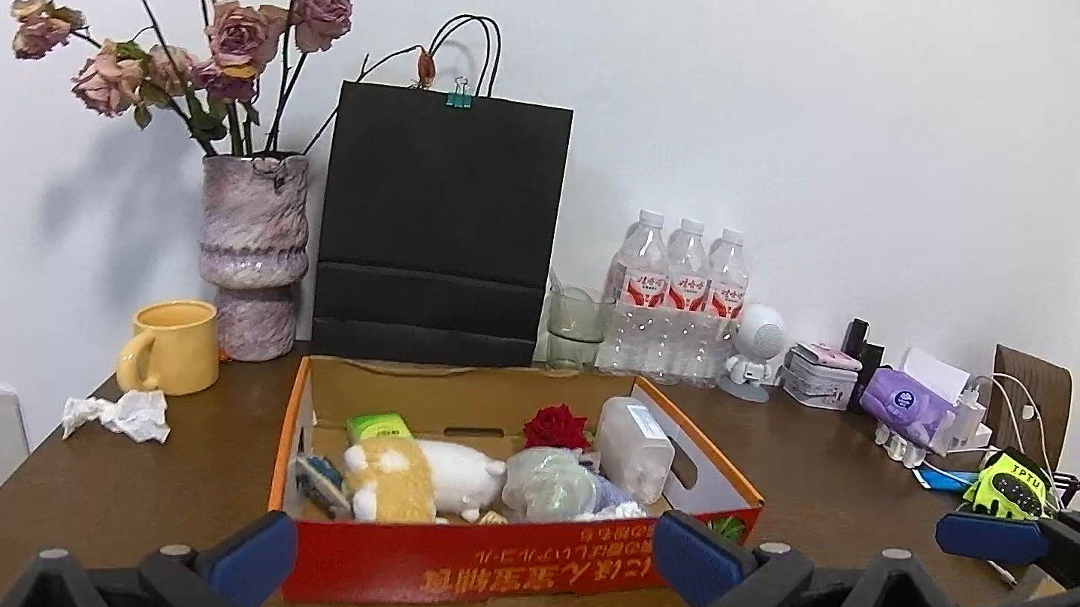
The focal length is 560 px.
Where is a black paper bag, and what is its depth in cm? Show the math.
Location: (442, 228)
Edge pixels: (322, 214), (552, 243)
Span in pixels = √((552 - 322)² + (243 - 214)²) = 232 px
True span ≈ 24.9 cm
Distance = focal length × true span / span in pixels = 560 × 24.9 / 232 = 60.1 cm
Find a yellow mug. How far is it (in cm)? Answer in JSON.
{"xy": [175, 348], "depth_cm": 50.4}
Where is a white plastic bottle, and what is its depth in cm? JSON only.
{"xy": [637, 450], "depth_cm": 44.3}
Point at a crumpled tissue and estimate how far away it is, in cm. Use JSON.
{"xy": [119, 416], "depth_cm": 44.3}
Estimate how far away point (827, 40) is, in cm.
59.8
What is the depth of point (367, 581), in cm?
31.2
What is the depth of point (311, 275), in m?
0.677
